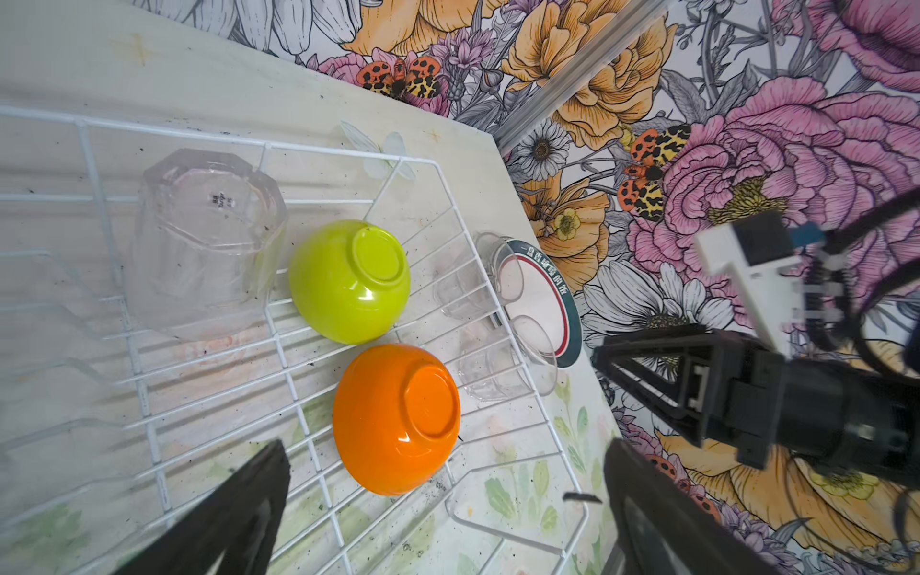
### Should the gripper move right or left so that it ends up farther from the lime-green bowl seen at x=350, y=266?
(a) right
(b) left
(a) right

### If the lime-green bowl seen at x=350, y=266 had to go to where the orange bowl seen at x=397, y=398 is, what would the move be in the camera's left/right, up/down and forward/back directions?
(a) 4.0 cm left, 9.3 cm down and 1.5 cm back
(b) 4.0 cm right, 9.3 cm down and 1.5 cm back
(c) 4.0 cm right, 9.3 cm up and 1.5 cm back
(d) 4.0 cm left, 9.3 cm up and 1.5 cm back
(b) 4.0 cm right, 9.3 cm down and 1.5 cm back

